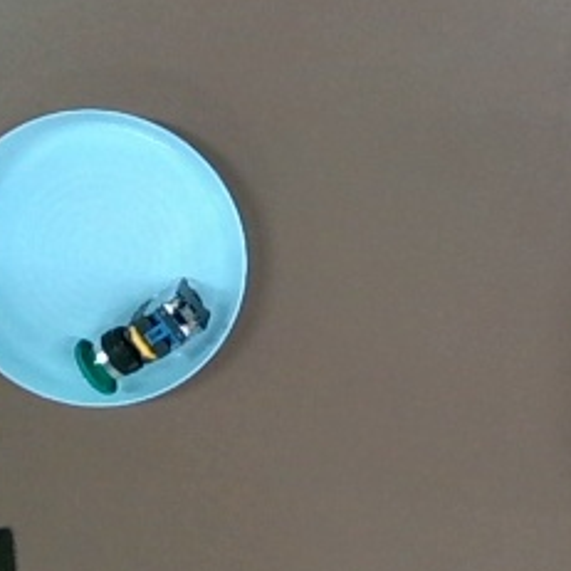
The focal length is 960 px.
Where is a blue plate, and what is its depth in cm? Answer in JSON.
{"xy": [80, 218], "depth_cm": 59.3}
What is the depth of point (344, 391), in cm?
61.3
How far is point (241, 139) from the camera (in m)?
0.590
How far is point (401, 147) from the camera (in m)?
0.593
